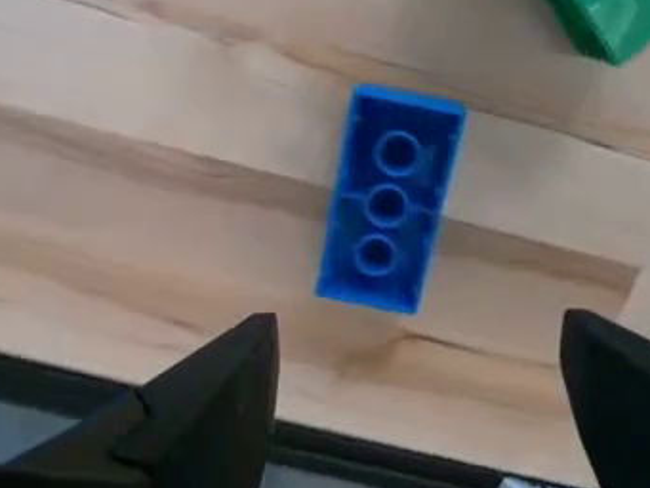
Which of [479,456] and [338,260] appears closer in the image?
[338,260]

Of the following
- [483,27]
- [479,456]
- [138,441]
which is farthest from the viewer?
[479,456]

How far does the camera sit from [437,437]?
23.0cm

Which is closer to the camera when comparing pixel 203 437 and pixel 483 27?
pixel 203 437

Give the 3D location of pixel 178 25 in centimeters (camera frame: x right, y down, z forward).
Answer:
(-4.4, -6.6, 18.7)

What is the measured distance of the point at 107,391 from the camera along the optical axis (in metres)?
0.240

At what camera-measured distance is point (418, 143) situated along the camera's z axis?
17.4cm

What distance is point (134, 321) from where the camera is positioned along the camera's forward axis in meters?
0.227

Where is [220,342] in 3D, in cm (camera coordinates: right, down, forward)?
(-1.5, 1.5, 9.4)

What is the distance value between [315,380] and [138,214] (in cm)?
8.6

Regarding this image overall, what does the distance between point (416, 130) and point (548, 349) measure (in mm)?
94

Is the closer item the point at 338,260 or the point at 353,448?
the point at 338,260

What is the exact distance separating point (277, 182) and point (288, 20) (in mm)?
50

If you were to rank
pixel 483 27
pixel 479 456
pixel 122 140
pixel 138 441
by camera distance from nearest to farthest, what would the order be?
1. pixel 138 441
2. pixel 483 27
3. pixel 122 140
4. pixel 479 456

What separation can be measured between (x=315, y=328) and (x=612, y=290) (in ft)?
0.335

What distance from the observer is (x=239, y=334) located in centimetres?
9.7

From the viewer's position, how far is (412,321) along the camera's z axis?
0.214 m

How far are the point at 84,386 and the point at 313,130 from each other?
0.132m

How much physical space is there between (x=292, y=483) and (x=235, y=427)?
0.588 feet

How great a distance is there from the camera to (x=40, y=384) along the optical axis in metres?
0.241

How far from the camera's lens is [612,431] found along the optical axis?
0.085 metres

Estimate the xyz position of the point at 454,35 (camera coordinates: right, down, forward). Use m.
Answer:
(0.038, -0.061, 0.178)

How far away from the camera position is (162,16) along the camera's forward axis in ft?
0.612
